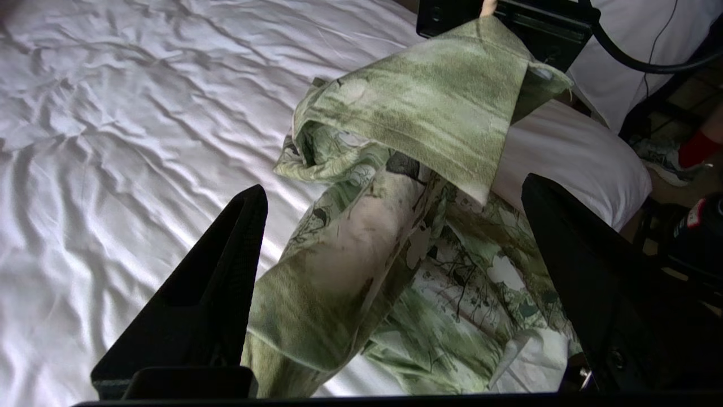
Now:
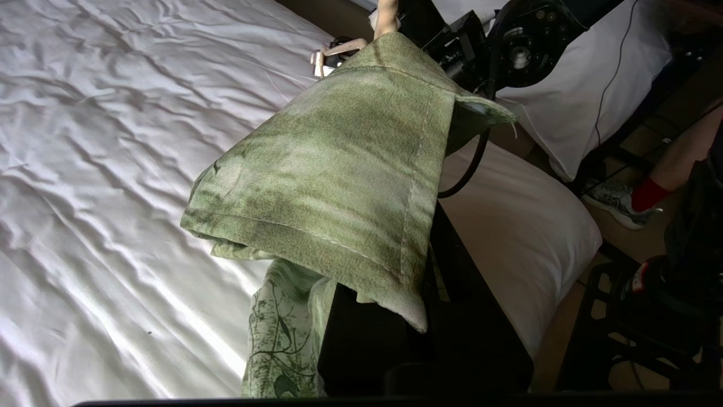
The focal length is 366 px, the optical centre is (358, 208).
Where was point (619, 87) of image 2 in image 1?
[673, 33]
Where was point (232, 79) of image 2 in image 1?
[287, 38]
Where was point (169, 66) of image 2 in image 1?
[227, 27]
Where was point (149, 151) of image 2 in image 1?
[220, 106]
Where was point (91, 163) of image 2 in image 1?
[171, 118]
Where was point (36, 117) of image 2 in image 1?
[120, 79]
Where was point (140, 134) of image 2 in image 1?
[209, 91]
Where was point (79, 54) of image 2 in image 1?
[147, 19]
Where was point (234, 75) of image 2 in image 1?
[288, 33]
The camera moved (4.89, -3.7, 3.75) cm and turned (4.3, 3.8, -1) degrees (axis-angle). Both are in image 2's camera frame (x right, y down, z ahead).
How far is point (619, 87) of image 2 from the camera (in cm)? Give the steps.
In image 1: (673, 33)
Lens distortion: small
With the camera's turn undone = (673, 33) rotated by (-4.3, -3.8, 1) degrees = (627, 78)
Disparity in y = 78 - 87 = -9 px, too small to triangulate
Depth by eye ≈ 98.0 cm
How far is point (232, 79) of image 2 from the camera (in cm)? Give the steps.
In image 1: (287, 38)
Lens distortion: small
With the camera's turn undone = (287, 38) rotated by (-4.3, -3.8, 1) degrees = (267, 67)
Disparity in x = 267 - 232 = 35 px
Pixels from centre = 267 - 358 = -91 px
Depth = (focal length * move right - pixels from centre * move ahead) / disparity = (366 * 4.89 - (-91) * 3.75) / 35 = (1789.74 - (-341.25)) / 35 = 2130.99 / 35 = 60.9 cm
